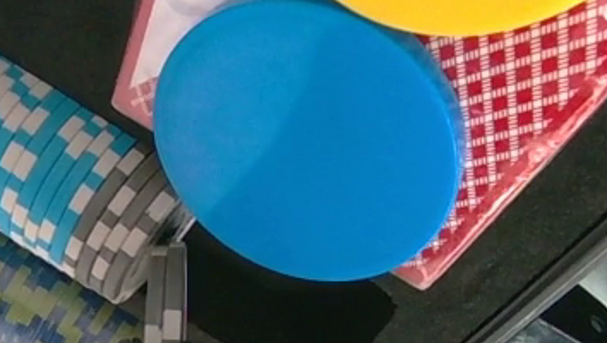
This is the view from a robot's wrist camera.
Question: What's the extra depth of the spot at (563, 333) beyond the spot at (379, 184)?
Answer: Roughly 2.2 cm

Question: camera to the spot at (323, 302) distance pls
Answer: Roughly 15.5 cm

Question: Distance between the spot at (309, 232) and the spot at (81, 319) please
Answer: Roughly 8.0 cm

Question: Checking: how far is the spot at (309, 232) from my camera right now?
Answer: Roughly 12.6 cm

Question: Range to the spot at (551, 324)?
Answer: Roughly 13.9 cm

